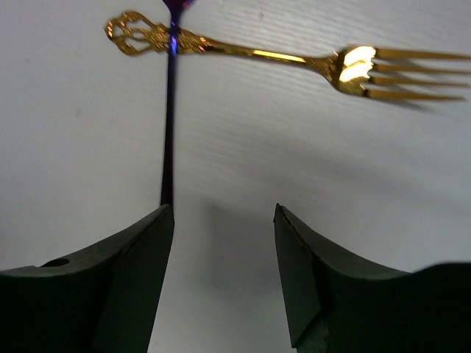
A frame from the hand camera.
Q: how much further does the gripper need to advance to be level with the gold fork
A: ~2.8 inches.
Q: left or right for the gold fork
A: Right.
